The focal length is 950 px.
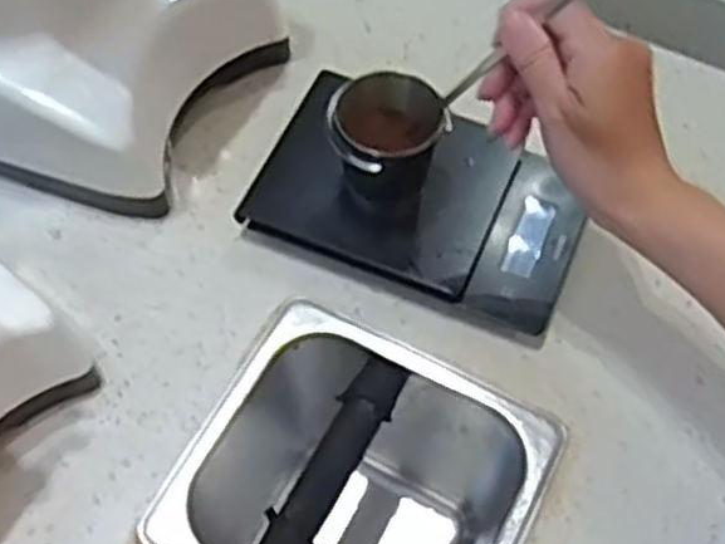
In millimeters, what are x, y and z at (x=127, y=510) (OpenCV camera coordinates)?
(-119, 121, 484)

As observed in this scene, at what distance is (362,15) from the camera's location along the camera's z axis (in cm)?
65.2

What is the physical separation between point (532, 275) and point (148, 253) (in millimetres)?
222

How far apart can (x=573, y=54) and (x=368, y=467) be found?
12.76 inches

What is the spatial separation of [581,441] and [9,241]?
13.63 inches

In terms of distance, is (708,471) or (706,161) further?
(706,161)

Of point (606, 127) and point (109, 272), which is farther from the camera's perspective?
point (109, 272)

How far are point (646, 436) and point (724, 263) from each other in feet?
0.451

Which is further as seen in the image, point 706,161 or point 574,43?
point 706,161

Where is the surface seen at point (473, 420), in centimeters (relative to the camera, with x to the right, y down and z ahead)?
(6.2, 8.2, 52.5)

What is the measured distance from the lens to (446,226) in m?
0.557

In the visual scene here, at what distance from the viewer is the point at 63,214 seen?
57.3 centimetres

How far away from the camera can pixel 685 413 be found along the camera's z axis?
0.514 m

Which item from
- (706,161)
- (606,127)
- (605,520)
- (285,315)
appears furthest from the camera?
(706,161)

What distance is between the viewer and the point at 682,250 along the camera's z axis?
16.44 inches

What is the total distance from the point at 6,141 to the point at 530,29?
307mm

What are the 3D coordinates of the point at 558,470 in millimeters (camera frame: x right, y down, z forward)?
(104, 105, 500)

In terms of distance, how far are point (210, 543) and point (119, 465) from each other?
0.204ft

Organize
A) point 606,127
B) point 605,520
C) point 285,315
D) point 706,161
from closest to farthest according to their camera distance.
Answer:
1. point 606,127
2. point 605,520
3. point 285,315
4. point 706,161

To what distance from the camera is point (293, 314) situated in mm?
536

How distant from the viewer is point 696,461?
0.502 meters

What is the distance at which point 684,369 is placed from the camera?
1.732ft

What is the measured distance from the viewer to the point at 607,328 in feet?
1.766
